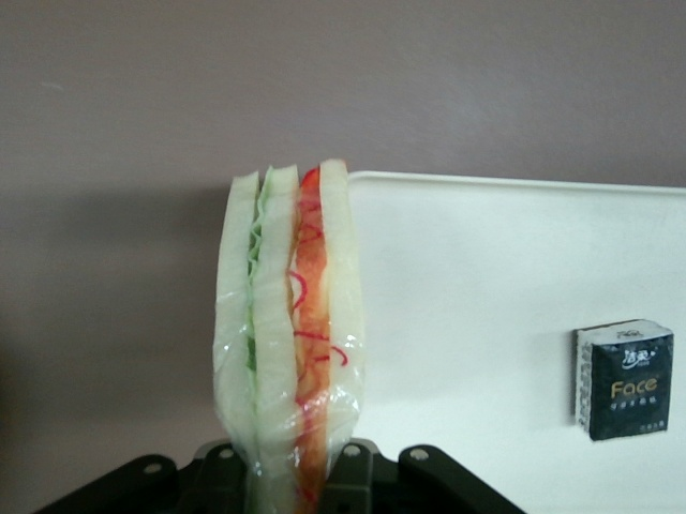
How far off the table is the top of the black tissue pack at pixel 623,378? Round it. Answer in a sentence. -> Its top is 3 cm up.
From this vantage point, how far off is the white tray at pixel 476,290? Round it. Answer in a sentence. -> The camera is 27 cm from the white tray at pixel 476,290.
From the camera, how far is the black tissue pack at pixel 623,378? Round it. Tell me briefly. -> Approximately 27 cm.
